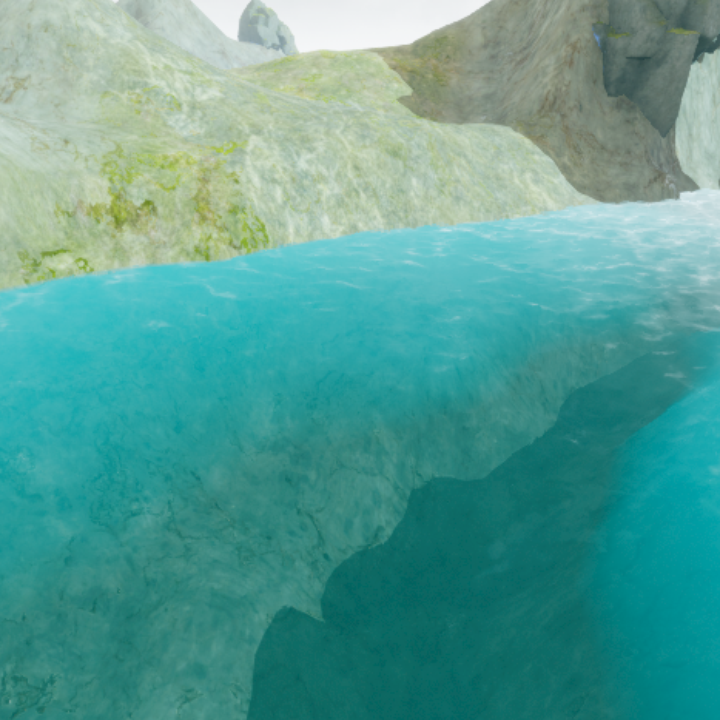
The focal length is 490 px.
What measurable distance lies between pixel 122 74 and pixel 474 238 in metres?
14.9

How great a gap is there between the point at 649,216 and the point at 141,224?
2554 cm

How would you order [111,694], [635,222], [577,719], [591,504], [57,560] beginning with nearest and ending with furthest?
1. [577,719]
2. [111,694]
3. [57,560]
4. [591,504]
5. [635,222]

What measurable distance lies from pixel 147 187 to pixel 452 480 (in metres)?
13.9

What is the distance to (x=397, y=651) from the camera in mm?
13167

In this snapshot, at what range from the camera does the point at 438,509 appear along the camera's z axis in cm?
1623

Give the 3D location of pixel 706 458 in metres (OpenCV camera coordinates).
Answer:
(7.84, 2.24, 10.31)

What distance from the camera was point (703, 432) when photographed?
439 inches

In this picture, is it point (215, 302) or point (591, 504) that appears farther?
point (215, 302)

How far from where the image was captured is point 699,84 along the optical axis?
102 feet

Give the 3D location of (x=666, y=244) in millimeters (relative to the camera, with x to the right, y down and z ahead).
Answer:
(17762, -6624, 27215)

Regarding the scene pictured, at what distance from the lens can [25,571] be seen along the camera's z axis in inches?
429

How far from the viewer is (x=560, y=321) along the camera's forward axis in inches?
822

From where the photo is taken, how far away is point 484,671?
11.8 meters

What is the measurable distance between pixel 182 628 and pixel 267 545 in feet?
9.32

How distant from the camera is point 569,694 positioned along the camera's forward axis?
917 centimetres

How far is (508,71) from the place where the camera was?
32.9m

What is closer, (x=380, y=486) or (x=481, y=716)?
(x=481, y=716)

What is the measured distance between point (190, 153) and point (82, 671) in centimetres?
1578

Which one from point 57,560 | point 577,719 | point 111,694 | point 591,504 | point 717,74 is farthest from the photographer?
point 717,74

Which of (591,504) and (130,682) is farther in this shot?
(591,504)

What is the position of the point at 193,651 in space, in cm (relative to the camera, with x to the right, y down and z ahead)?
(-349, 622, 1057)

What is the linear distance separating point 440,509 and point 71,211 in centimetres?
1473
